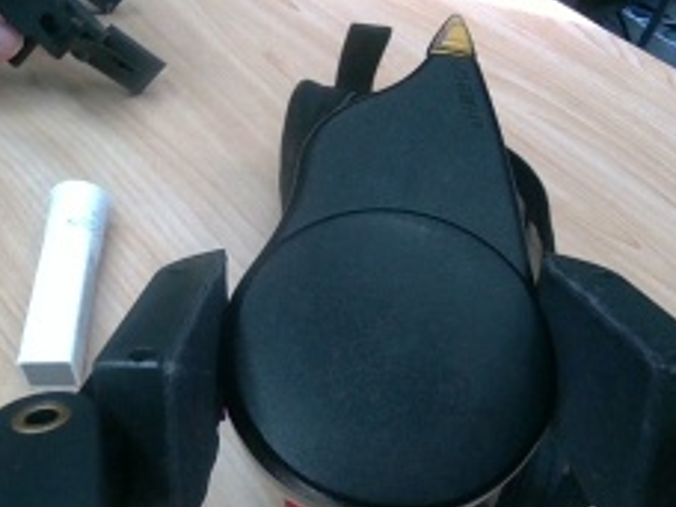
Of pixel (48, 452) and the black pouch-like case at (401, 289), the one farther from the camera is the black pouch-like case at (401, 289).
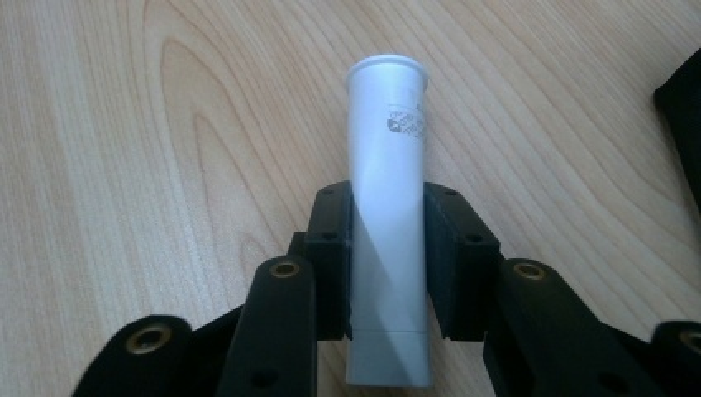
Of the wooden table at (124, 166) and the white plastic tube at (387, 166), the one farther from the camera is the wooden table.
